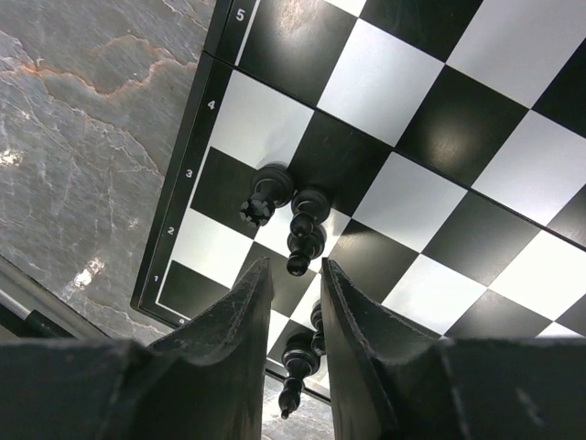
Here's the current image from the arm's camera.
Prompt: Check whether the distance from the camera to pixel <54, 56> is below 15 inches. Reply YES or NO.
Response: YES

Prompt: Check whether the distance from the camera to pixel <577, 320> is below 3 inches. Reply YES or NO.
Response: NO

Prompt: Check whether the distance from the camera to pixel <481, 38> is below 7.6 inches. Reply YES or NO.
Response: YES

Prompt: Check whether the distance from the camera to pixel <275, 99> is below 11 inches. Reply YES or NO.
Response: YES

Prompt: Check whether the distance from the camera to pixel <379, 132> is below 2 inches. Reply YES or NO.
Response: NO

Prompt: Check whether the distance from the camera to pixel <251, 199> is below 4.2 inches. Reply YES or NO.
Response: NO

Prompt: Camera-to-pixel <50, 196> range?
Response: 8.3 inches

